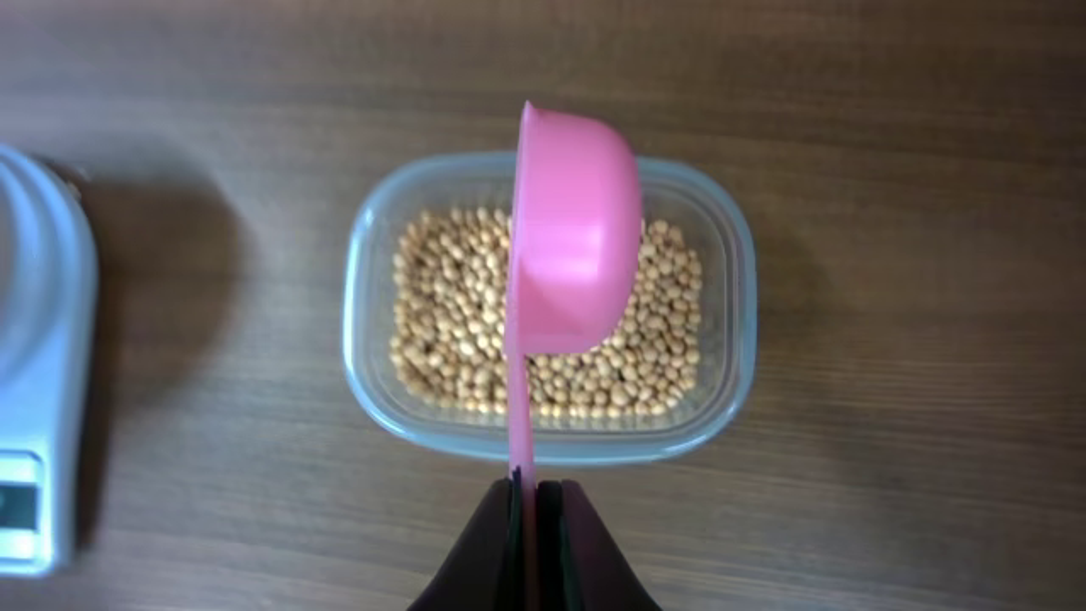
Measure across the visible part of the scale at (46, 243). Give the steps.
Physical size ≈ 20.3 cm
Edge pixels: (48, 170), (48, 572)
Apparent size = 572 - 170 = 402 px
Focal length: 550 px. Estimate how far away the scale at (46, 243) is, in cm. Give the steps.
Distance from the camera = focal length × physical size / apparent size = 550 × 20.3 / 402 = 27.8 cm
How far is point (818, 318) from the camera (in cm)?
27.8
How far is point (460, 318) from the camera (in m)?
0.250
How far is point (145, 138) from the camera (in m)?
0.305
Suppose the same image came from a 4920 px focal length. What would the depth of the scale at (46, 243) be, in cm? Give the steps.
Distance from the camera = focal length × physical size / apparent size = 4920 × 20.3 / 402 = 248.4 cm
